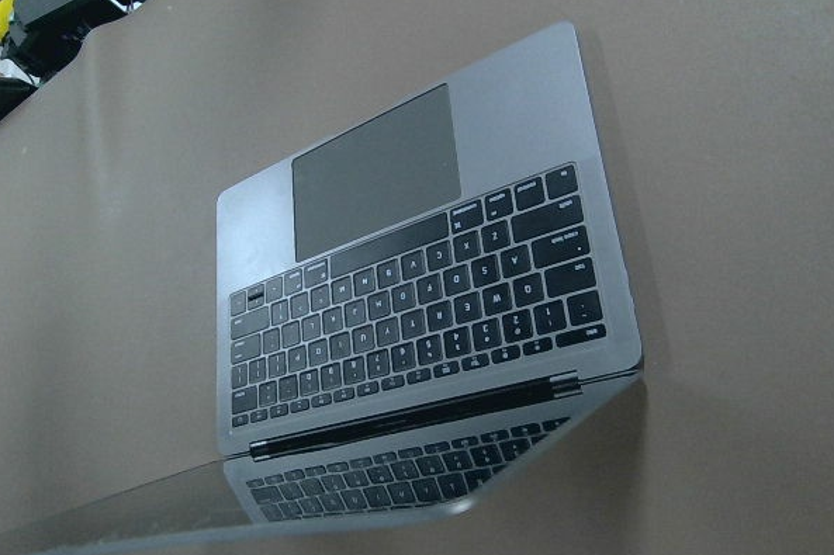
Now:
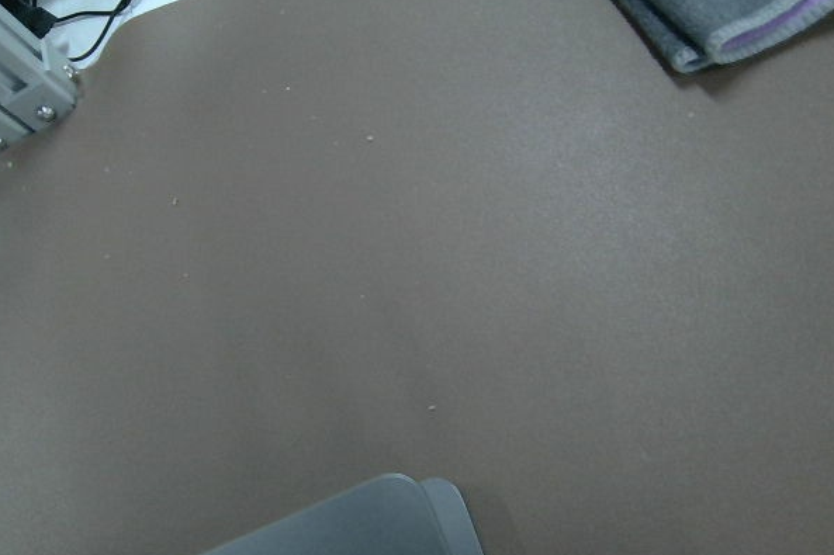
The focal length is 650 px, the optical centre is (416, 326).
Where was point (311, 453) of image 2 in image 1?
[495, 26]
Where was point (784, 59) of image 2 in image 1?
out of view
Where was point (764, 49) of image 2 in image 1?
out of view
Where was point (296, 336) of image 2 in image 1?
out of view
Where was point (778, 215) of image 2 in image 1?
out of view
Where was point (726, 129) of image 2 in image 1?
out of view
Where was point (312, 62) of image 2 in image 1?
out of view
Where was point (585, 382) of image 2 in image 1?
out of view
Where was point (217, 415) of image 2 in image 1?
[444, 13]
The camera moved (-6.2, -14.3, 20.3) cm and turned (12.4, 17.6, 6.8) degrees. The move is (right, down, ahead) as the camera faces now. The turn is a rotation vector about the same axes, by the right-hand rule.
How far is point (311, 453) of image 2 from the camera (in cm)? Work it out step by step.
Same point in image 1: (495, 26)
Lens distortion: small
Corrected for the turn = (495, 26) rotated by (-12.4, -17.6, -6.8) degrees = (268, 185)
Shift in y = 185 - 453 = -268 px
Pixels from centre = 185 - 326 = -141 px
Depth = (focal length * move down - pixels from centre * move ahead) / shift = (650 * (-14.3) - (-141) * 20.3) / (-268) = (-9295 - (-2862.3)) / (-268) = -6432.7 / (-268) = 24.0 cm
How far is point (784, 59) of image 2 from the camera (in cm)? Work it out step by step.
Same point in image 1: out of view, so can't triangulate
Depth ~ 23.4 cm
